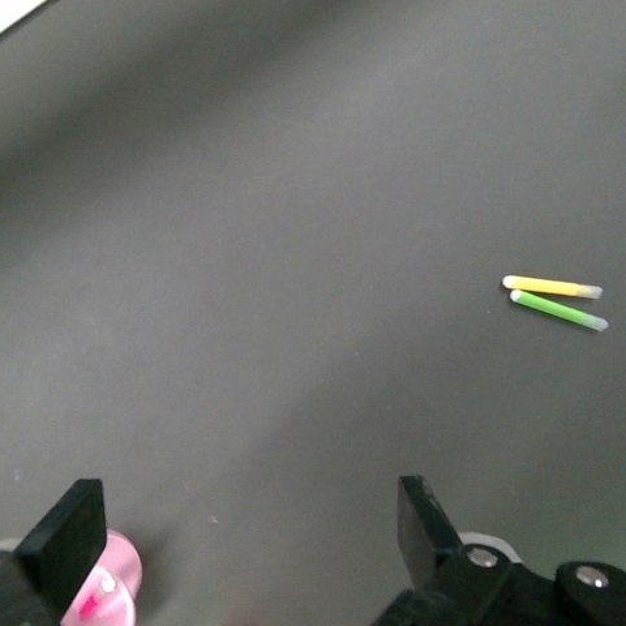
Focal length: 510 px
### Please report the left/right offset of the cup @ (119, 573) from the gripper.
5.4 inches to the left, more or less.

### gripper pushed 20 inches where it points... still short of the cup @ (119, 573)? Yes or no?
no

### Do the fingers need to come up or go down in the wrist cam's view to aim at the cup @ (119, 573)?
Down in the wrist-cam view.

